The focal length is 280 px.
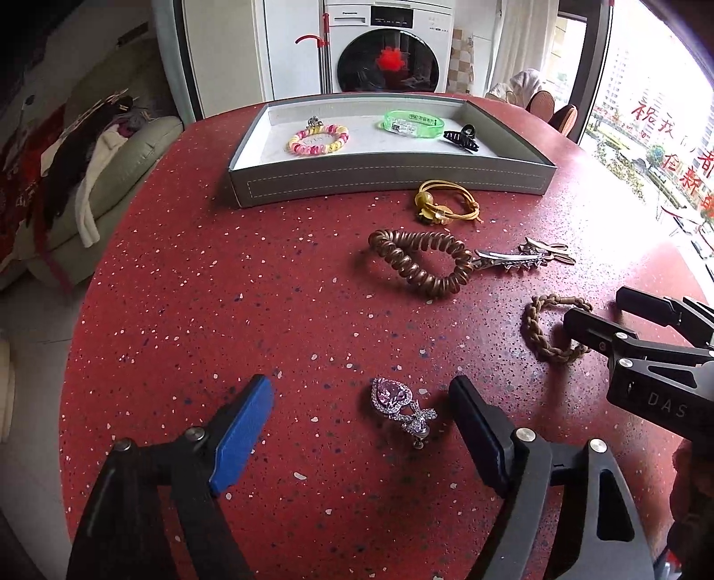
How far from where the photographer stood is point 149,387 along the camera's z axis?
11.8cm

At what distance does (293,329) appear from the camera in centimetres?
13.8

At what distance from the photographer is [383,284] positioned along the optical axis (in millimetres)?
154

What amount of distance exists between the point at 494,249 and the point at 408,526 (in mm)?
172

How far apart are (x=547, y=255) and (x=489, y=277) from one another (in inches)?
2.57

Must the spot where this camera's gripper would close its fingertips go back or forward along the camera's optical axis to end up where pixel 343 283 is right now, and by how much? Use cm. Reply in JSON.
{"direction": "forward", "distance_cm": 2.4}

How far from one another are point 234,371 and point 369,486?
8.4cm

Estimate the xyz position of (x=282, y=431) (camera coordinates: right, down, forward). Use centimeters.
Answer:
(-3.4, 5.6, 11.0)

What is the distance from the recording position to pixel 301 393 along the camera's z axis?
0.120 metres

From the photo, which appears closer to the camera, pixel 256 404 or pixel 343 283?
pixel 256 404

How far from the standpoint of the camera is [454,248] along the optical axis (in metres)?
0.145

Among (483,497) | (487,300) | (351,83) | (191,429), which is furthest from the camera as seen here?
(351,83)

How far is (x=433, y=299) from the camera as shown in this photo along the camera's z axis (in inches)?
5.83

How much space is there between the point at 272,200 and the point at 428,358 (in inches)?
6.32

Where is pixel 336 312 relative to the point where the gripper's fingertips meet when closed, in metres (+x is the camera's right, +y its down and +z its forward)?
(-0.012, -0.031, 0.013)

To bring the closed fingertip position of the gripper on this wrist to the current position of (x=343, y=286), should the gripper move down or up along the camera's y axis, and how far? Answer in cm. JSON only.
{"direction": "up", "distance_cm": 4.5}

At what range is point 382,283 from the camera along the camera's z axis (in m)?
0.154

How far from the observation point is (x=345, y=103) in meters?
0.296

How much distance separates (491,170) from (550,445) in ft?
0.686

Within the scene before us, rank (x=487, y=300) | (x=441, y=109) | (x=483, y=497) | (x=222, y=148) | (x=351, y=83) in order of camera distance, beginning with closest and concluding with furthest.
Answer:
(x=483, y=497), (x=487, y=300), (x=222, y=148), (x=441, y=109), (x=351, y=83)

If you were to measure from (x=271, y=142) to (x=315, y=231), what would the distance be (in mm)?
182

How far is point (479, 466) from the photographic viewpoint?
72mm

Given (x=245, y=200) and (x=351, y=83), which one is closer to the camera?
(x=245, y=200)

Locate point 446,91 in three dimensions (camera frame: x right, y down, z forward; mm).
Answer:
(453, -1124, 1076)

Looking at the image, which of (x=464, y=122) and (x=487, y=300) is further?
(x=464, y=122)

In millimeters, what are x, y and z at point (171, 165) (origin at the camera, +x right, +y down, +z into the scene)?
(-256, -189, 273)

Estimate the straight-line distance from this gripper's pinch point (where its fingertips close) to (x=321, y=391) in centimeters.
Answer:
2.0
